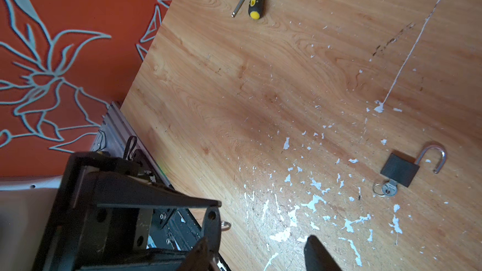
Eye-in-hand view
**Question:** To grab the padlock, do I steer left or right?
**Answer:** right

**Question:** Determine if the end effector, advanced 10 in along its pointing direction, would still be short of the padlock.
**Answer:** no

